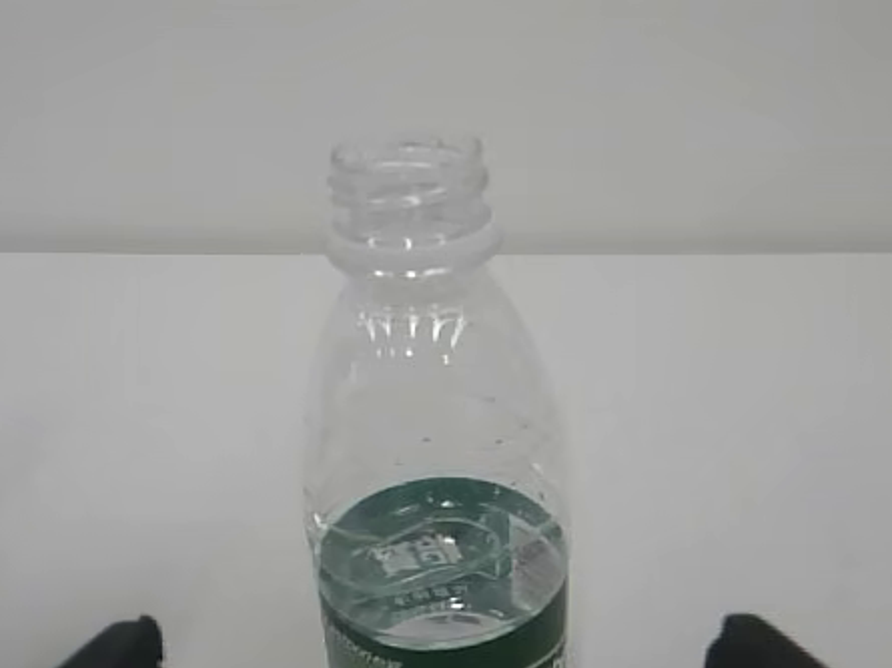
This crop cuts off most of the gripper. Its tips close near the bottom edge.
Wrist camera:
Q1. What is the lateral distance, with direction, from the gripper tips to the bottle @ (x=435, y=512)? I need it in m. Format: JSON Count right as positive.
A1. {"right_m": 0.004}

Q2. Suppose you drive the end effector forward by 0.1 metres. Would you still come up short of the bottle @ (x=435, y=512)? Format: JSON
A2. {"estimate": false}

